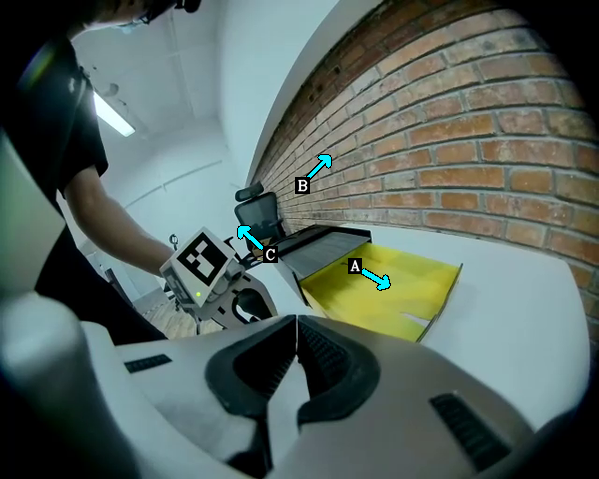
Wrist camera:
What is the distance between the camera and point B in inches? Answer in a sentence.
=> In camera coordinates, point B has a depth of 23.3 inches.
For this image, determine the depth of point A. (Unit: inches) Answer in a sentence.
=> From the look of it, point A is 9.0 inches from the camera.
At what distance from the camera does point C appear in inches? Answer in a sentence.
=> The depth at point C is 100.4 inches.
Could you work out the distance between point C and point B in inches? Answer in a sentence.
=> Point B lies at a distance from point C of about 92.1 inches.
